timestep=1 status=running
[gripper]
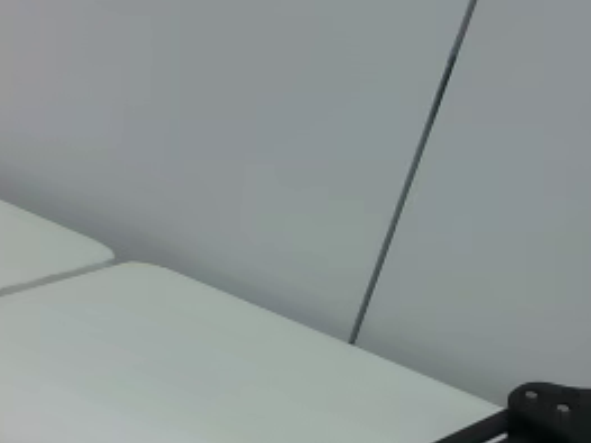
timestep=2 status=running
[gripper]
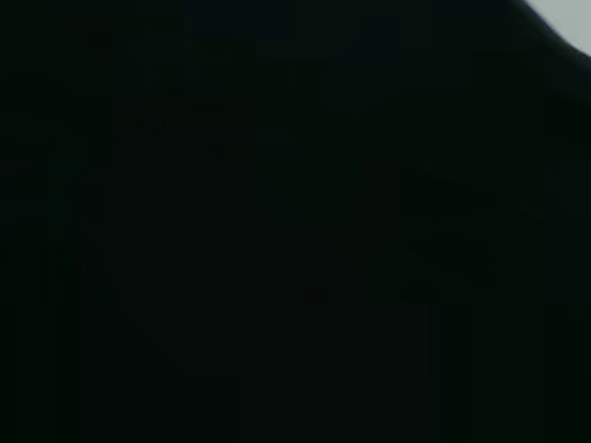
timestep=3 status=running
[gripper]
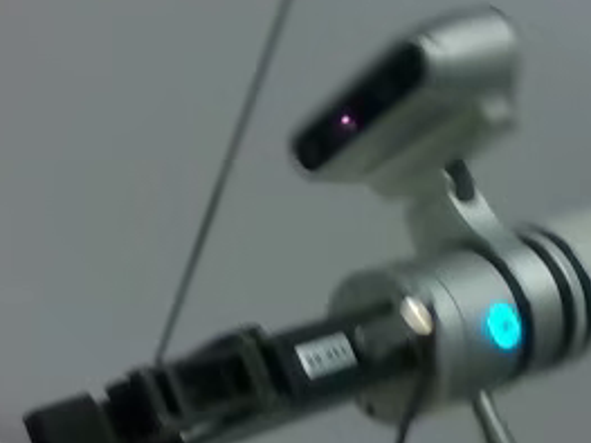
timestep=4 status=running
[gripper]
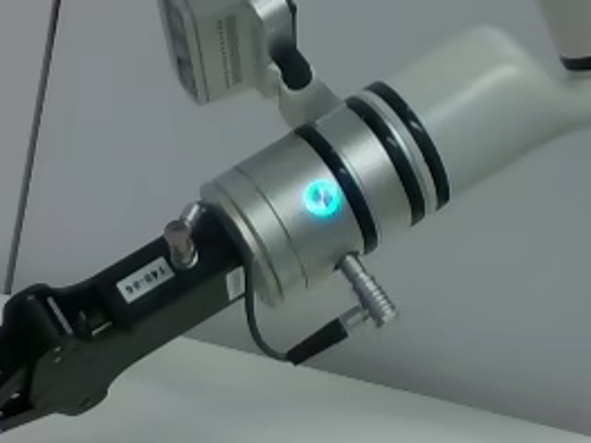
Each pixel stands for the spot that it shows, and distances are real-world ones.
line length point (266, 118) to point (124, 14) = 9.8 centimetres
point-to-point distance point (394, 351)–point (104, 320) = 33.1 centimetres
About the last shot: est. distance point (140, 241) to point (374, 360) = 15.4 centimetres
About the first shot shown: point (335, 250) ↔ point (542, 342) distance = 14.3 centimetres
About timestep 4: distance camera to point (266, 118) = 77.7 centimetres
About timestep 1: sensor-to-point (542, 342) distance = 85.7 centimetres
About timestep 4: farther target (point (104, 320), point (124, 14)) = Point (124, 14)
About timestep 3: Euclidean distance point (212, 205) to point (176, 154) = 3.8 centimetres
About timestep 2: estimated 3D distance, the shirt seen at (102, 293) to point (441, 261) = 13.4 centimetres
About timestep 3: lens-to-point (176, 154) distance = 81.8 centimetres
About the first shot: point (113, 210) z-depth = 92.8 centimetres
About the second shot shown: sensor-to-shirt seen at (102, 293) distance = 40.1 centimetres
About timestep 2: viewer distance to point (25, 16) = 53.1 centimetres
